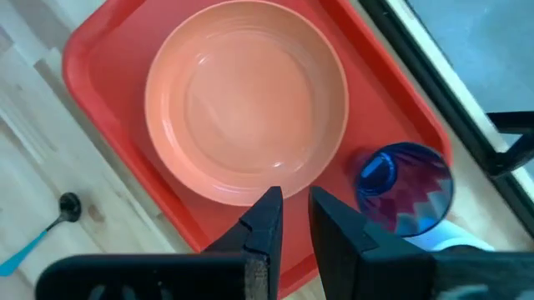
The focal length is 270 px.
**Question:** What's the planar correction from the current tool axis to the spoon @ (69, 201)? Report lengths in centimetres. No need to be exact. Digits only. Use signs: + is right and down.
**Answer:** -30, 14

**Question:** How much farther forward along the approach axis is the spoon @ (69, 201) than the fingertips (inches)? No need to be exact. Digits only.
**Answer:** 9

